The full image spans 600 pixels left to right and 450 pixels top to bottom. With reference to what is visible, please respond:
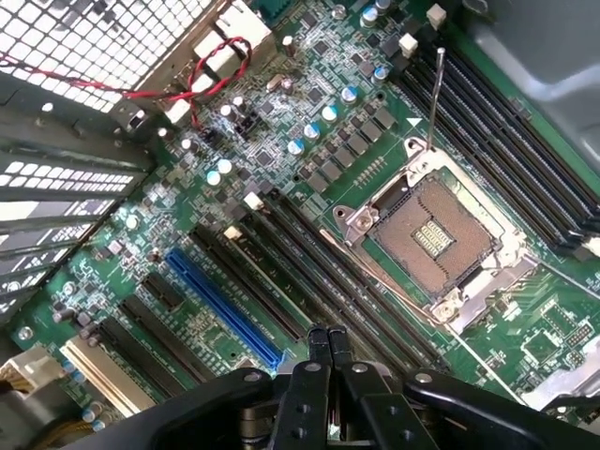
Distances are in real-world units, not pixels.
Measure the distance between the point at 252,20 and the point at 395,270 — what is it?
0.506 feet

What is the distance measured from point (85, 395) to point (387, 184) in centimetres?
22.8

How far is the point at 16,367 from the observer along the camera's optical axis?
0.21 metres

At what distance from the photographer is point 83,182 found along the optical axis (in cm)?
16.8

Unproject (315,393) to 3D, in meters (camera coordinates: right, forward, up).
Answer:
(0.004, 0.092, -0.041)

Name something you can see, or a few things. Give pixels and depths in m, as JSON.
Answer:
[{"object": "motherboard", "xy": [309, 178], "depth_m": 0.209}, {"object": "open socket", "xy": [433, 233], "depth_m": 0.213}]

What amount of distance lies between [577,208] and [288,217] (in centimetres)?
16.3

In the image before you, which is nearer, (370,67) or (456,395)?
(456,395)

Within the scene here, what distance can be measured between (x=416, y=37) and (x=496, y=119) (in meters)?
0.06

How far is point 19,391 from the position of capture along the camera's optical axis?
205 mm

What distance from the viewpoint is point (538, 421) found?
0.267ft

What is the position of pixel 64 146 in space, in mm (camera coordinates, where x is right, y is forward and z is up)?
(-93, 144, 33)

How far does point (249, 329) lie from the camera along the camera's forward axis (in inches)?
8.41

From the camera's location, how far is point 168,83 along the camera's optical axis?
196mm

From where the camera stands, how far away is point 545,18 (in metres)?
0.16

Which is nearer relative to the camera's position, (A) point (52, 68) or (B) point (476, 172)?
(A) point (52, 68)

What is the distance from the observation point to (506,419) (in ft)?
0.27

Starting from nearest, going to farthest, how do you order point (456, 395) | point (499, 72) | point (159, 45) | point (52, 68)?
1. point (456, 395)
2. point (52, 68)
3. point (159, 45)
4. point (499, 72)
